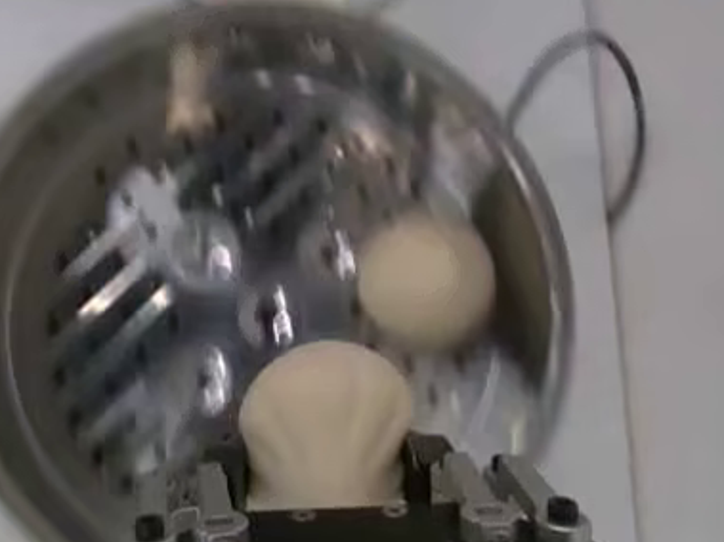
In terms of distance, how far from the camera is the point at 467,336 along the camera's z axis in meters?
0.336

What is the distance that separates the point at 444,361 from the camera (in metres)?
0.351

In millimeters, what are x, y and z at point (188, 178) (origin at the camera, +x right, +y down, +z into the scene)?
(-100, -53, 357)

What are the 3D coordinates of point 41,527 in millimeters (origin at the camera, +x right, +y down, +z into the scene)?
(-137, 110, 249)

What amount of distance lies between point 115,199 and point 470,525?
277 millimetres

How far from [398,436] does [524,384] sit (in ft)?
0.327

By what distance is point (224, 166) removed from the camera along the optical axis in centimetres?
36.2

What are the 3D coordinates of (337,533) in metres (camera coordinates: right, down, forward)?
(-0.006, 0.064, 0.150)

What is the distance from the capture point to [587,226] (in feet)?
1.786

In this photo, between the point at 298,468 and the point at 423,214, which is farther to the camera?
the point at 423,214

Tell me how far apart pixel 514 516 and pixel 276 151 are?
0.867 feet

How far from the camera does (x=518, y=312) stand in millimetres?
322

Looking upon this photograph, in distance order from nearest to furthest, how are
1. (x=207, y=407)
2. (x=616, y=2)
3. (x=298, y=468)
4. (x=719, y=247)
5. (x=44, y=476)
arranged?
(x=298, y=468) → (x=44, y=476) → (x=207, y=407) → (x=719, y=247) → (x=616, y=2)

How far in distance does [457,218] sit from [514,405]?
0.109 m

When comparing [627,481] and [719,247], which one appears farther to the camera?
[627,481]

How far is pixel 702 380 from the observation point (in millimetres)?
493

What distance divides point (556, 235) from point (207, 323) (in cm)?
18.7

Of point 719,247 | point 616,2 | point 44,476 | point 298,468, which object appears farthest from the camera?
point 616,2

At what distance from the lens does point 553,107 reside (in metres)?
0.555

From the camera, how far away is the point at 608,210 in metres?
0.550

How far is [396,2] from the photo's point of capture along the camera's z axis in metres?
0.541

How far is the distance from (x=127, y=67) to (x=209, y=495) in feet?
0.747

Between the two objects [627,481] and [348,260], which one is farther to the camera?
[627,481]
